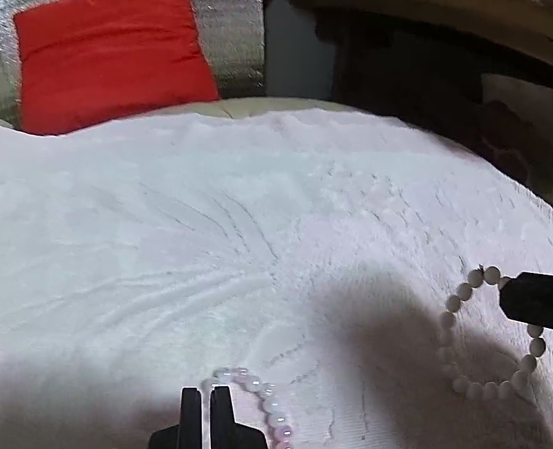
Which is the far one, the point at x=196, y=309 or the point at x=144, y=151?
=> The point at x=144, y=151
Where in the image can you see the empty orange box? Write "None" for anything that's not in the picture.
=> None
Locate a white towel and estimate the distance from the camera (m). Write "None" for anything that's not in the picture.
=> x=109, y=264, 0.23 m
